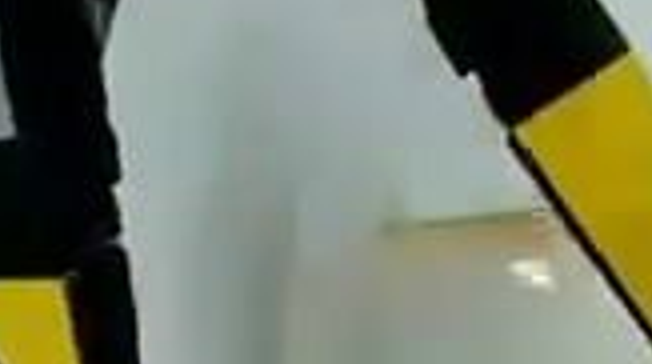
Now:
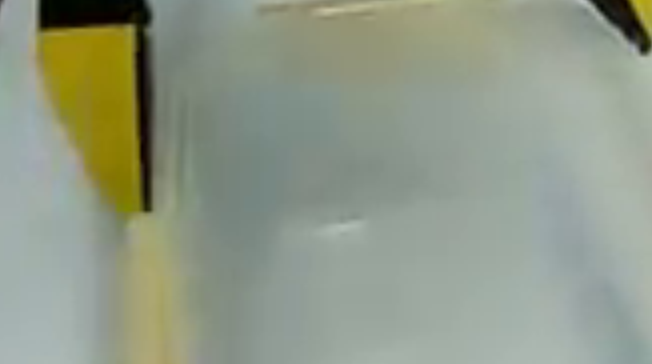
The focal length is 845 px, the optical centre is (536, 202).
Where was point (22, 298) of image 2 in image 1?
[146, 188]
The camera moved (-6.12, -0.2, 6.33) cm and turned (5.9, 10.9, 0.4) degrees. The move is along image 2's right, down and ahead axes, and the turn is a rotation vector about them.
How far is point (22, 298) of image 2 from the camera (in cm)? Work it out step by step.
Match in image 1: (146, 188)
Lens distortion: too large to triangulate
Estimated depth ≈ 21.3 cm
